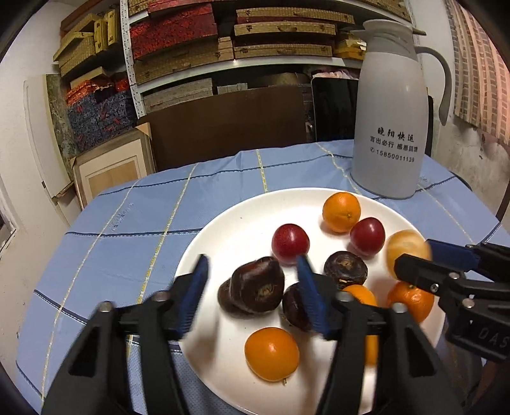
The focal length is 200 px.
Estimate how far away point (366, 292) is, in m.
0.120
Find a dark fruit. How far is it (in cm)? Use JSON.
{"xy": [257, 284], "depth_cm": 12.4}
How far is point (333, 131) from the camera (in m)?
0.944
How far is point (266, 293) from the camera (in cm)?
12.7
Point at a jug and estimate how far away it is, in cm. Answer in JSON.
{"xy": [392, 107], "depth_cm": 19.7}
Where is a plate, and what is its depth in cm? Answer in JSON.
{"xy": [238, 237], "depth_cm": 22.4}
